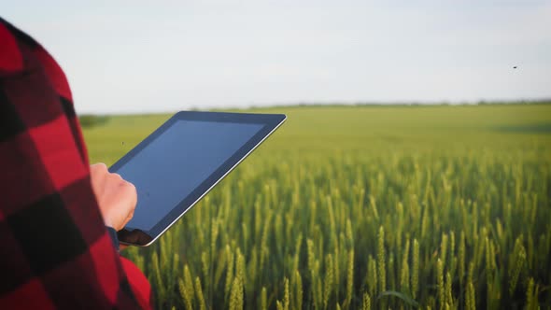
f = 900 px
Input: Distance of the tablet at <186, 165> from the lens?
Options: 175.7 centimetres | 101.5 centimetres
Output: 101.5 centimetres
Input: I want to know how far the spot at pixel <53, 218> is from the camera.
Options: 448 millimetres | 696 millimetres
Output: 696 millimetres
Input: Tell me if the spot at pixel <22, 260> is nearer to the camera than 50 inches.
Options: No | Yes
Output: Yes
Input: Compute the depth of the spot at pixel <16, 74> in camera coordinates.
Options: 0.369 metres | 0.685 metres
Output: 0.685 metres
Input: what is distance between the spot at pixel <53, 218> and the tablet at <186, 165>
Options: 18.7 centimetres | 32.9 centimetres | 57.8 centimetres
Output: 32.9 centimetres
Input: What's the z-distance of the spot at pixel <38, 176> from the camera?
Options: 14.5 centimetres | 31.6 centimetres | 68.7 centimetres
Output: 68.7 centimetres
